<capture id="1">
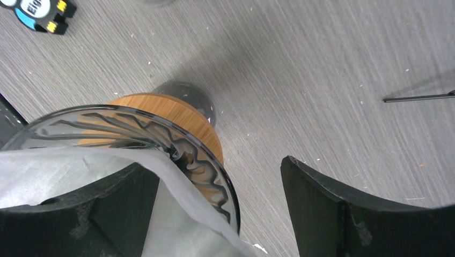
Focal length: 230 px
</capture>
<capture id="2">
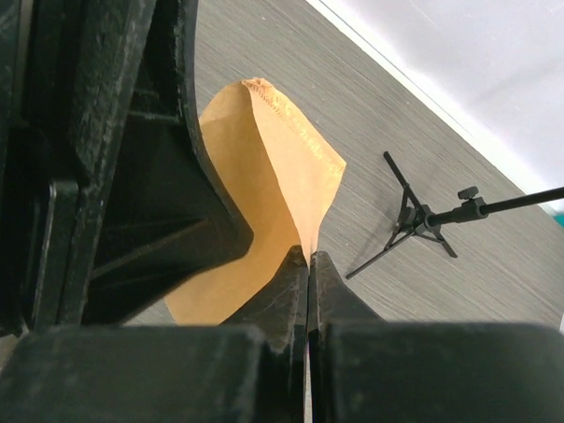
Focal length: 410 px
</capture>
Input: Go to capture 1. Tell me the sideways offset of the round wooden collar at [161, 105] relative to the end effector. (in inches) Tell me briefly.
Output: About 1.4 inches to the left, I think.
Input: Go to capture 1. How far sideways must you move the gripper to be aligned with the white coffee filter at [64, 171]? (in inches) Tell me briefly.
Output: About 2.8 inches to the left.
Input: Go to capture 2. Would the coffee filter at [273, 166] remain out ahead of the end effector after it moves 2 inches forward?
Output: no
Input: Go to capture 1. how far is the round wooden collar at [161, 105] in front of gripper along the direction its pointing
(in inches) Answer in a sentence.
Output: I'd say 0.9 inches.
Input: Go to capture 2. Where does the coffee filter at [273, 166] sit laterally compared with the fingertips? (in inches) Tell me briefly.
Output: Looks like 0.5 inches to the left.
